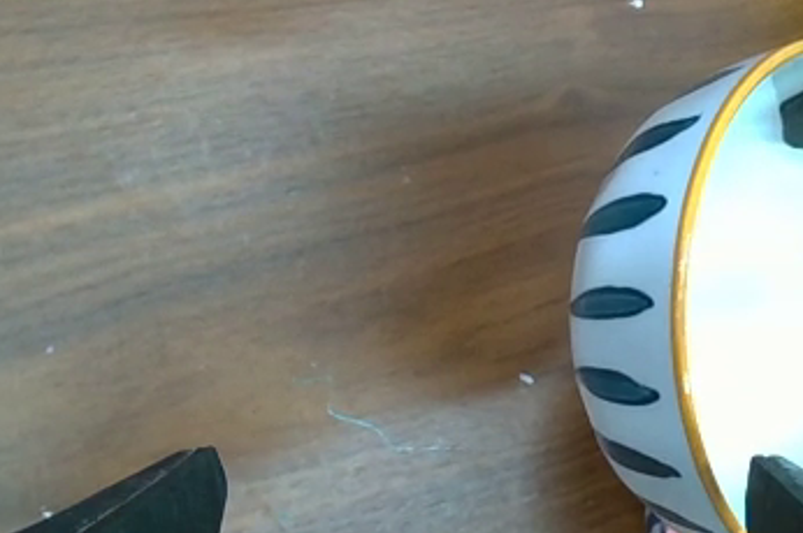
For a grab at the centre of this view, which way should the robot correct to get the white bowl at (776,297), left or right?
right
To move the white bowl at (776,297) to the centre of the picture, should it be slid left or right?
left
